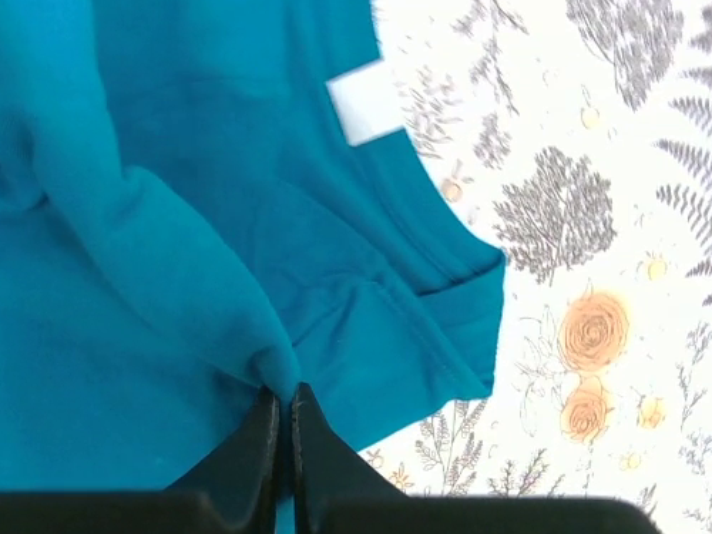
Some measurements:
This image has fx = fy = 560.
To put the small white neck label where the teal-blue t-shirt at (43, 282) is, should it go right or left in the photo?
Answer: left
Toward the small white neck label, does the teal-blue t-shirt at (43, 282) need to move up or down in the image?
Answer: up
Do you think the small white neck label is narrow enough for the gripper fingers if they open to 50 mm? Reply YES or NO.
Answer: YES
